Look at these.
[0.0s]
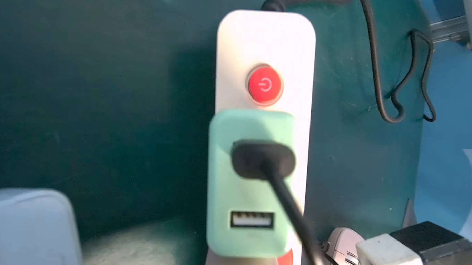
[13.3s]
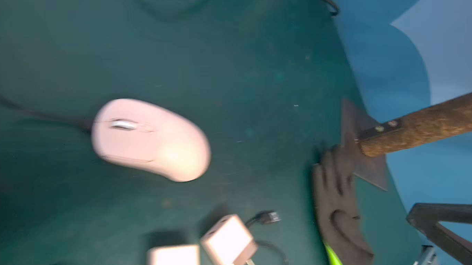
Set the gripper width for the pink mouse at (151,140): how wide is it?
approximately 58 mm
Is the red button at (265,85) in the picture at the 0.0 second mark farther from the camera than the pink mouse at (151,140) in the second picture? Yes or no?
no
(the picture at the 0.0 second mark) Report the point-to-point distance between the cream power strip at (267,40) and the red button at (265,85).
approximately 17 mm
